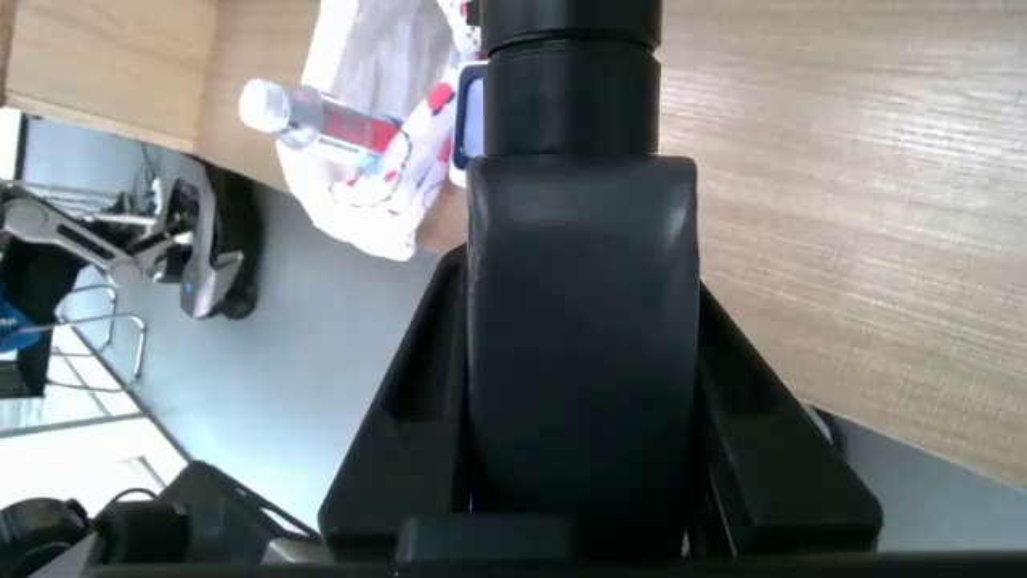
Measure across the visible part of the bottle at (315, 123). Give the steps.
Physical span ≈ 5.0 cm
Opposite edges: (305, 150), (327, 95)
Span in the image = √((327 − 305)² + (150 − 95)²) = 59 px
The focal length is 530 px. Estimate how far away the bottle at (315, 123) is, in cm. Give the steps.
Distance from the camera = focal length × physical span / span in the image = 530 × 5.0 / 59 = 44.9 cm
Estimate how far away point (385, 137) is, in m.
0.50
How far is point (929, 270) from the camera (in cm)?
31.7
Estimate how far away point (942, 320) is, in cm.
31.3
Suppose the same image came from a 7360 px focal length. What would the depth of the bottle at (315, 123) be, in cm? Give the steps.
Distance from the camera = focal length × physical span / span in the image = 7360 × 5.0 / 59 = 623.7 cm
